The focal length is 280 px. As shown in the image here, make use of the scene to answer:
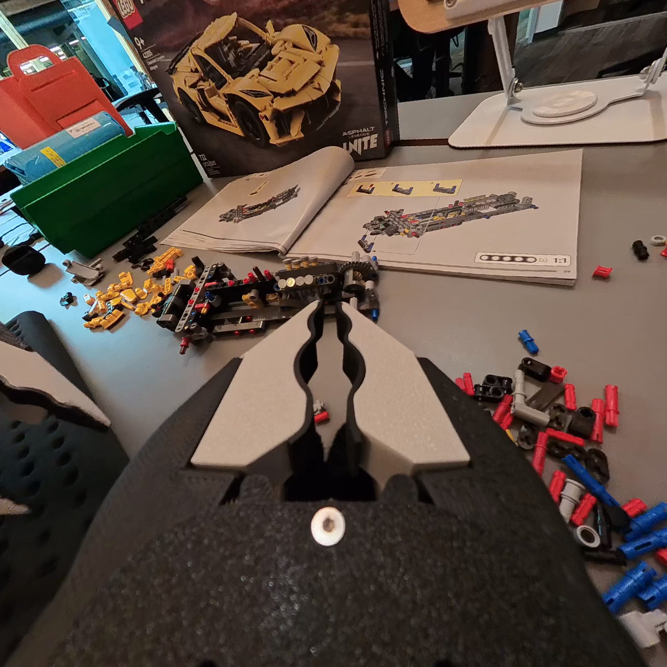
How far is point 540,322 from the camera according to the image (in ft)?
0.619

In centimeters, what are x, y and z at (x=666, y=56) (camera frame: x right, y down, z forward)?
(32.3, -26.8, 27.1)

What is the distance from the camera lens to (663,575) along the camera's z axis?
0.109m

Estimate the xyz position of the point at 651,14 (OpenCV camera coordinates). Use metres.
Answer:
(2.363, -2.365, 2.077)

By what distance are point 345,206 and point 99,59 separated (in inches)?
265.99

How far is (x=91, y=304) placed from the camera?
383 mm

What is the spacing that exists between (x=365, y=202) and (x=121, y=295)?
33.3 centimetres

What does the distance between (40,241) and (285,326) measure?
0.871 meters

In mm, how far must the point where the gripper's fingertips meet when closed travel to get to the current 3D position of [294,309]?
108

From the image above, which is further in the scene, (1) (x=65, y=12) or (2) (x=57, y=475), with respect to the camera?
(1) (x=65, y=12)

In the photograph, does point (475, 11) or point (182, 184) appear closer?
point (475, 11)

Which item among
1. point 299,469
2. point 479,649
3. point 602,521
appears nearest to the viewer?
point 479,649

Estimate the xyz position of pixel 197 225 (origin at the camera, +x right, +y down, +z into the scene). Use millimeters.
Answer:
(-216, -171, 446)

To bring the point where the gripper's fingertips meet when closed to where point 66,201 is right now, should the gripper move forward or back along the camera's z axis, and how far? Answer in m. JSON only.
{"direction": "forward", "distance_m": 0.284}

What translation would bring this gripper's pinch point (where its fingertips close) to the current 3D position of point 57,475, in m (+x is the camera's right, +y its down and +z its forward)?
(-0.194, 0.115, 0.045)

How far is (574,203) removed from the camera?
0.798ft

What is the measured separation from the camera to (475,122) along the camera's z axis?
391 mm

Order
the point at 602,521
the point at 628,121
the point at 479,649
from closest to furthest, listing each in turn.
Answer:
1. the point at 479,649
2. the point at 602,521
3. the point at 628,121

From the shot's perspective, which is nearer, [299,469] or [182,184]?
[299,469]

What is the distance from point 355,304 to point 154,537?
194 mm

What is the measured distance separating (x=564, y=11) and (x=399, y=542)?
4287 mm

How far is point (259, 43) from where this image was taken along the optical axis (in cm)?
36.1

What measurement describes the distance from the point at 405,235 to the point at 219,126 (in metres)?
0.415

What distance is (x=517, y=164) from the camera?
0.302 m

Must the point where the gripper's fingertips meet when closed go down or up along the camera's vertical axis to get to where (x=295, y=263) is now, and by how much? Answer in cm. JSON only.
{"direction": "up", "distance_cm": 4.6}

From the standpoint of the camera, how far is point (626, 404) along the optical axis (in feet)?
0.483

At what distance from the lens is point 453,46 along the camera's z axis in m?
2.039
